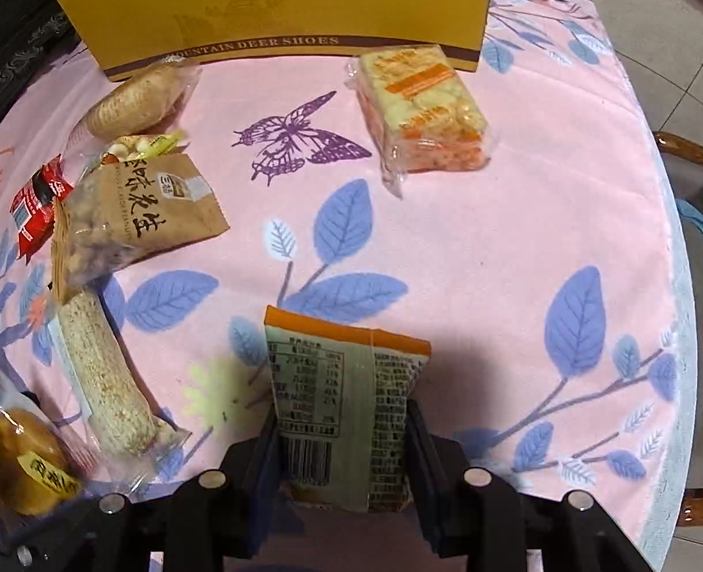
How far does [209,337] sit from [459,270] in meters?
0.11

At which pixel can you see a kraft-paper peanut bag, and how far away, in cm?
(138, 222), 13.7 cm

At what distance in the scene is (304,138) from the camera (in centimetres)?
17.8

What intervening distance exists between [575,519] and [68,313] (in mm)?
200

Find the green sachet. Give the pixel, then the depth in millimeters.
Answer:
(344,400), 100 millimeters

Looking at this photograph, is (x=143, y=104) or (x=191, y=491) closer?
(x=191, y=491)

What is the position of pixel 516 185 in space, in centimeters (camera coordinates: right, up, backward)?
(8.1, 5.1, -15.7)

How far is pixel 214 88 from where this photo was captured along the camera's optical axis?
208mm

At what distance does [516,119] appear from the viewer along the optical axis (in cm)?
17.5

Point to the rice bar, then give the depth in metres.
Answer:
[105, 378], 0.114 metres

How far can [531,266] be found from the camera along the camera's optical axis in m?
0.14

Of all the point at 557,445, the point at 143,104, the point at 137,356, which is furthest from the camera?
the point at 143,104

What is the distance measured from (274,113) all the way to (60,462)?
223 mm

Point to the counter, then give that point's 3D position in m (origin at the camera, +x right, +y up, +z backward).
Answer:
[523, 233], at (0.078, 0.025, -0.147)

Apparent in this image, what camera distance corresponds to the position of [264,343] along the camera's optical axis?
137mm

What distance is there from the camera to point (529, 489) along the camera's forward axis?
0.346 feet

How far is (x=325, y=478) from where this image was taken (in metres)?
0.10

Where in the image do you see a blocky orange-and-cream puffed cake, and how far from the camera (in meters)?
(420, 107), 0.141 meters

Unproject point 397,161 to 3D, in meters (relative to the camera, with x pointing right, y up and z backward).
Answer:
(0.021, 0.057, -0.155)

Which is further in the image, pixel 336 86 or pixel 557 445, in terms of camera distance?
pixel 336 86

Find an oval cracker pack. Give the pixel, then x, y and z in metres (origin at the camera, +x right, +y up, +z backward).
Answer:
(138, 96), at (-0.123, 0.116, -0.159)

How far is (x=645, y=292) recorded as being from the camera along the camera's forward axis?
0.13 m

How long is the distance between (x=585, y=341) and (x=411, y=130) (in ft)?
0.38
